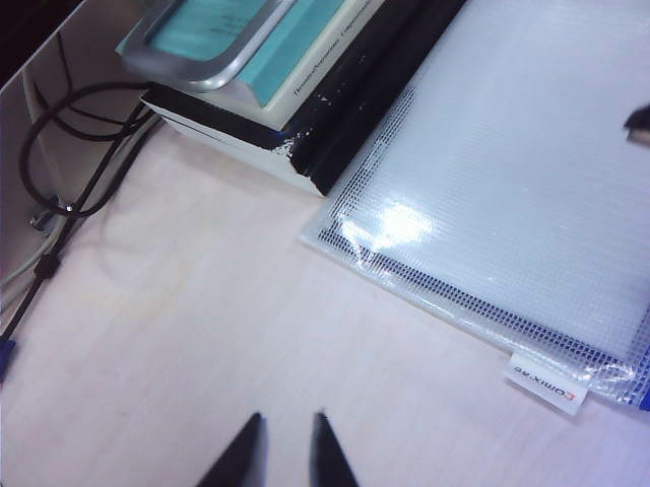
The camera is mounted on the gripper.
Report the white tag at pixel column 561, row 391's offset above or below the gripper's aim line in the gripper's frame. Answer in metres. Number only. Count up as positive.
-0.108

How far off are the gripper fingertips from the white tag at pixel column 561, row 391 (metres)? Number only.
0.203

